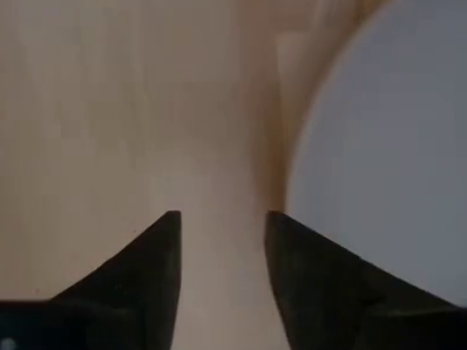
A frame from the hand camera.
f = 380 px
From the tips of the fingers, how far is it to the plate located at (438, 127)? (in cm) Just the number.
13.1
